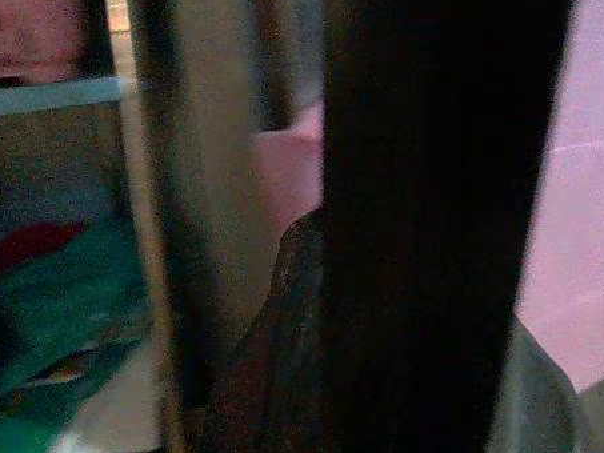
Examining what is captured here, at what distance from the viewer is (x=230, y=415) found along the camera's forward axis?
0.066m

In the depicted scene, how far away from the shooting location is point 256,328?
7.0 cm

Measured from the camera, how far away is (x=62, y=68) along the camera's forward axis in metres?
0.458

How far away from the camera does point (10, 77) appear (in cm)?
45.3

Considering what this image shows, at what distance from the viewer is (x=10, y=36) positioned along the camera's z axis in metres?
0.441

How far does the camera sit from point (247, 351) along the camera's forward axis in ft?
0.225

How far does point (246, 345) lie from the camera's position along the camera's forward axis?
0.228ft

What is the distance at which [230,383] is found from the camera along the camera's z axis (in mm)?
68
